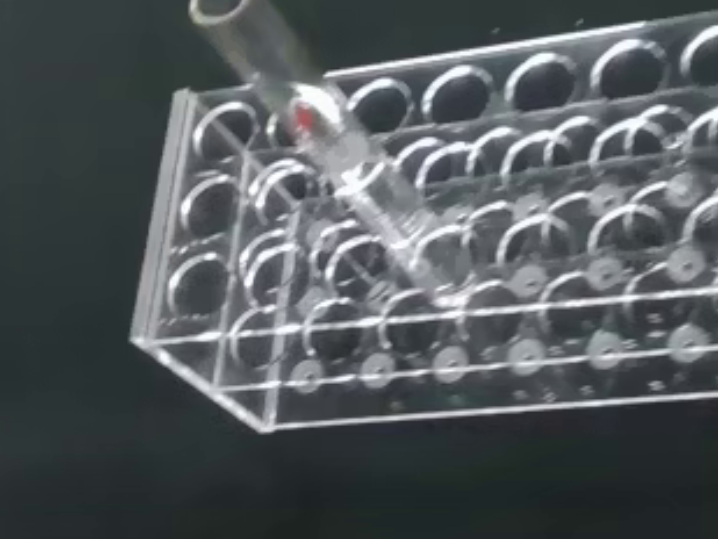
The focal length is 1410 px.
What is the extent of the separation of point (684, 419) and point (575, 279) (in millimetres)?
49

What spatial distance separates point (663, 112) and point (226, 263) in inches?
5.12

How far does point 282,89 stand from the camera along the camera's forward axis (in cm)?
33.8

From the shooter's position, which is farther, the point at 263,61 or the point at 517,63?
the point at 517,63

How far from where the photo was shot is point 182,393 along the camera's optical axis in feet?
1.515

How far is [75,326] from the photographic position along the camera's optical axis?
493 mm

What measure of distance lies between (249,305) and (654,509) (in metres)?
0.128

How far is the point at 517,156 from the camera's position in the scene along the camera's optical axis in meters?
0.385

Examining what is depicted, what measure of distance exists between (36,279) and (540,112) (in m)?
0.213

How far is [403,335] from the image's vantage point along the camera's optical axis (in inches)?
16.78

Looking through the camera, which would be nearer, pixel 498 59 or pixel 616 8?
pixel 498 59

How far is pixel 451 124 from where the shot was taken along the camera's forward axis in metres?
0.396

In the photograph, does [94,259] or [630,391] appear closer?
[630,391]

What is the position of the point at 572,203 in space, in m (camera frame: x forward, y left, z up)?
(0.390, -0.059, 0.018)

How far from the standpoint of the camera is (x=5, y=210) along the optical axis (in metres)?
0.532

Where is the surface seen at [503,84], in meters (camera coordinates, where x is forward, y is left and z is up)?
(0.382, -0.039, 0.050)

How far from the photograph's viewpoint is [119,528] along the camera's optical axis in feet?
1.473

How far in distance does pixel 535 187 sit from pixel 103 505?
0.570 feet

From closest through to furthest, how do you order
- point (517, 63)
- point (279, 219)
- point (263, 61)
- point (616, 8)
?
point (263, 61), point (517, 63), point (279, 219), point (616, 8)

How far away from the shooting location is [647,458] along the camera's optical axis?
38.6cm

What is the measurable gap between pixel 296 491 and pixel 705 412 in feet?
0.409

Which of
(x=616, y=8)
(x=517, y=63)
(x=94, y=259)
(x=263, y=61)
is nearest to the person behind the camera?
(x=263, y=61)

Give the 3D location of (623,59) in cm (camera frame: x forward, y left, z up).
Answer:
(37.3, -7.0, 5.6)
